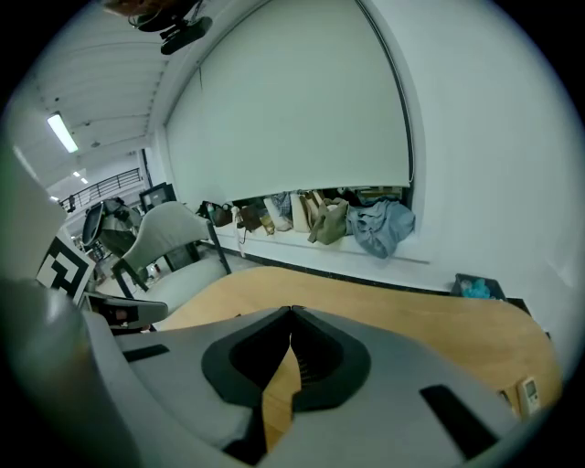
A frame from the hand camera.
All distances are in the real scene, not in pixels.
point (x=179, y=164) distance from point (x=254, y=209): 2122 millimeters
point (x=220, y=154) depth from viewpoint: 1228 millimeters
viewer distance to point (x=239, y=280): 427 millimeters
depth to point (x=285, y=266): 1116 millimeters
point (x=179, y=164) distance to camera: 1847 millimeters
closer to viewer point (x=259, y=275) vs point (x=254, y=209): Point (x=259, y=275)
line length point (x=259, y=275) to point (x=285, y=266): 693 millimeters
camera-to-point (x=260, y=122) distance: 865 millimeters
